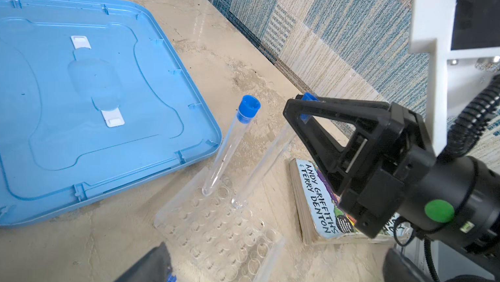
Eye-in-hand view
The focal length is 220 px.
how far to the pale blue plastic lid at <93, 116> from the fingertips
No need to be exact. ~30 centimetres
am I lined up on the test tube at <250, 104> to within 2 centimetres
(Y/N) N
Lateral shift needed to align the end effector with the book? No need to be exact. right by 8 centimetres
